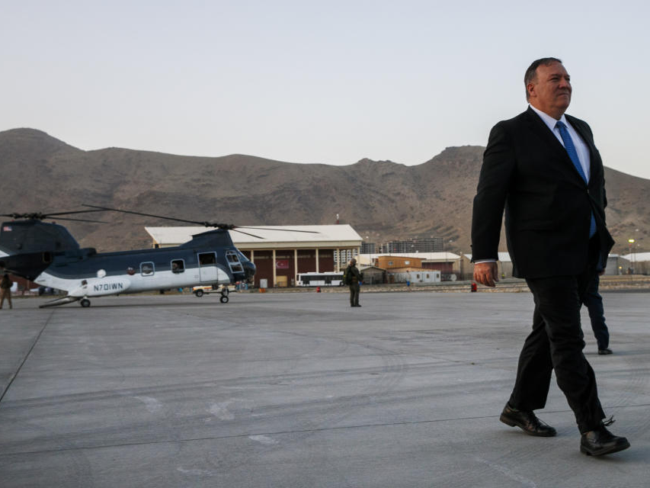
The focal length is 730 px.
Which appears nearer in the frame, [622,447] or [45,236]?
[622,447]

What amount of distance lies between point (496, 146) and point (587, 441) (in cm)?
170

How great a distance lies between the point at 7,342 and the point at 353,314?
9.40 m

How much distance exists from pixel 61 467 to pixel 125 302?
34.3 meters

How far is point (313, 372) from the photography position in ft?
24.3

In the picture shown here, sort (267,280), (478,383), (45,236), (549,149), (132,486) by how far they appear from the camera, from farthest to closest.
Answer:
(267,280) → (45,236) → (478,383) → (549,149) → (132,486)

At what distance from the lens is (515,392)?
4.40 m

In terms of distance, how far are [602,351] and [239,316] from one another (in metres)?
12.4

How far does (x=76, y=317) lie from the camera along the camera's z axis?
70.3 ft

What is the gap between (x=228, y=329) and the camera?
47.4 ft

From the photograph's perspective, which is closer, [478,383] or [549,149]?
[549,149]

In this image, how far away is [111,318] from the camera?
20191mm

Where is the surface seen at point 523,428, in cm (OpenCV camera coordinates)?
(119, 111, 435)

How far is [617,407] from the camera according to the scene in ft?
16.7

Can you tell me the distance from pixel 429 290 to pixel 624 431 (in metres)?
49.0

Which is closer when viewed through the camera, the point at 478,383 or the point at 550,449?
the point at 550,449

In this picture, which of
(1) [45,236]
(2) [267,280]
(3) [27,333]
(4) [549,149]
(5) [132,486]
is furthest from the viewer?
(2) [267,280]

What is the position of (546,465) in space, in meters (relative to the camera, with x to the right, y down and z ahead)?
(1.11, 1.11, 3.63)

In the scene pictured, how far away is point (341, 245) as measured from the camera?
2979 inches

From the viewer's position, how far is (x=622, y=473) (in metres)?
3.46

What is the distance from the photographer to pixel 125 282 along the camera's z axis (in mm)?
29732

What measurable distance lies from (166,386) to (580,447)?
3979 millimetres

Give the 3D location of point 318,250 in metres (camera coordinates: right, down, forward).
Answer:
(-0.74, 0.71, 78.83)
